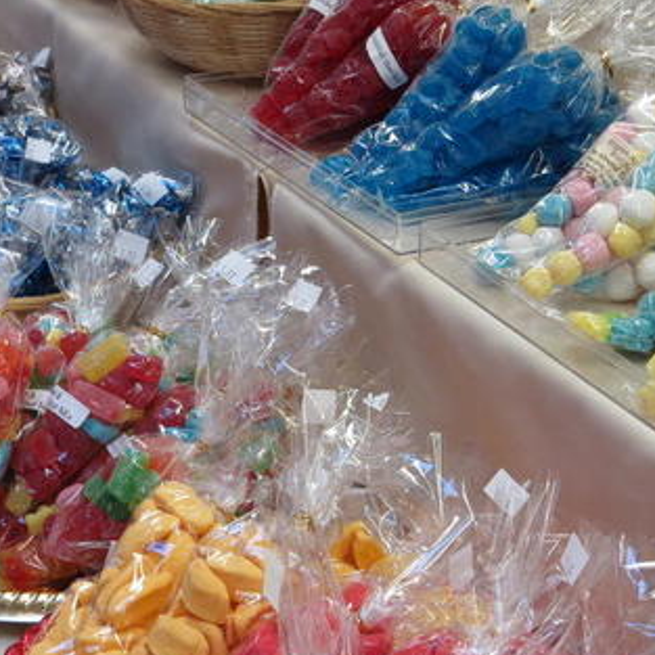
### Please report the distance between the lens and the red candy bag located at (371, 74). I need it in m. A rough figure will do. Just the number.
1.5

